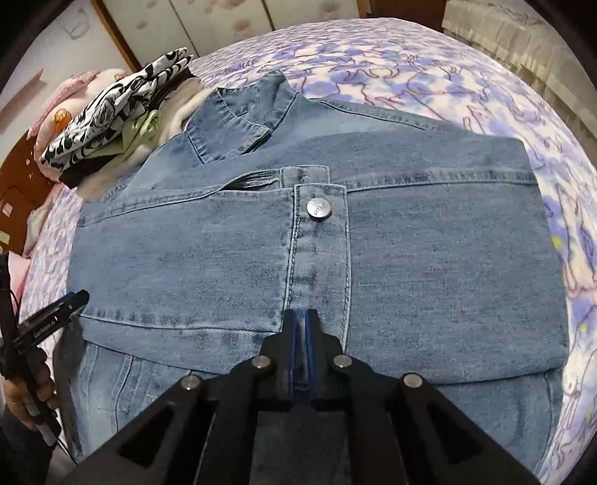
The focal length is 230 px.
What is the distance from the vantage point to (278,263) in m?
0.147

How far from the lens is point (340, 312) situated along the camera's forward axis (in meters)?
0.126

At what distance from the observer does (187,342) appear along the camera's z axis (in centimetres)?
13.3

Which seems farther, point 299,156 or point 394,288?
point 299,156

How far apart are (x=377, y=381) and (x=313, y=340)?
0.035 metres

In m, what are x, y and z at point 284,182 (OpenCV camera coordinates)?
(-0.012, -0.060, 0.177)

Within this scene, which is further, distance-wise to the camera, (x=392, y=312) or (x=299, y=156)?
(x=299, y=156)

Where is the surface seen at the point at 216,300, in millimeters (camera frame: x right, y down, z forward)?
(-55, 29, 143)

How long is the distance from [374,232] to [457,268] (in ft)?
0.198

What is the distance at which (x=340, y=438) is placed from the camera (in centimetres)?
8.8

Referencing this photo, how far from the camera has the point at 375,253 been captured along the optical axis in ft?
0.451

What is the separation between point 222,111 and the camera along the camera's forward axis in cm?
26.1

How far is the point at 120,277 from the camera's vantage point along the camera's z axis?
173mm

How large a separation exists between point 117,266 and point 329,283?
210mm

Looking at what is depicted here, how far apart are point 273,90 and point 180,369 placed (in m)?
0.306

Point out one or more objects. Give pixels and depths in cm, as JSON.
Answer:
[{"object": "metal button", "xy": [318, 209], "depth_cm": 15.9}]

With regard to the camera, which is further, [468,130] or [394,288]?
[468,130]

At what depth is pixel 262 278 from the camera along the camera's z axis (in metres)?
0.144
